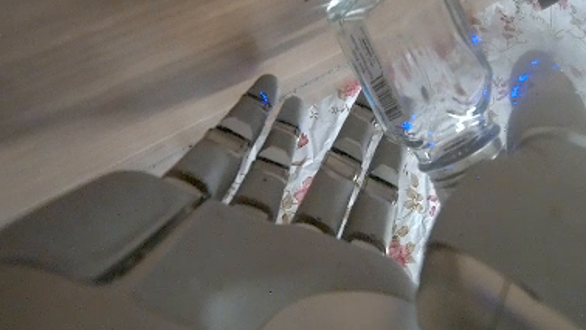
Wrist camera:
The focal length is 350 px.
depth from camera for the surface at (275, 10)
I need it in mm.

127

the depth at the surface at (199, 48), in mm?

126

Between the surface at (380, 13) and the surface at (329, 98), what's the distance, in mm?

511

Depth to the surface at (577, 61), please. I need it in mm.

753

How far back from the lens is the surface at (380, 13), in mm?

125

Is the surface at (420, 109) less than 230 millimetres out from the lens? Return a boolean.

true

